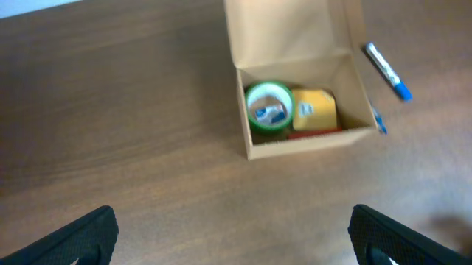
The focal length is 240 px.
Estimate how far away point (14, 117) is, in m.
0.480
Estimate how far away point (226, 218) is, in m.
0.413
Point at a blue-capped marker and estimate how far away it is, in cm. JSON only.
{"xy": [400, 88], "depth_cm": 45.9}
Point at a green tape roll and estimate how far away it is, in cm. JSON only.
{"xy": [274, 89], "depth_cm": 44.0}
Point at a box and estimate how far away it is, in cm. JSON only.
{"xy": [297, 37], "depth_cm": 38.5}
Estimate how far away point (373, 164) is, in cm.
43.1
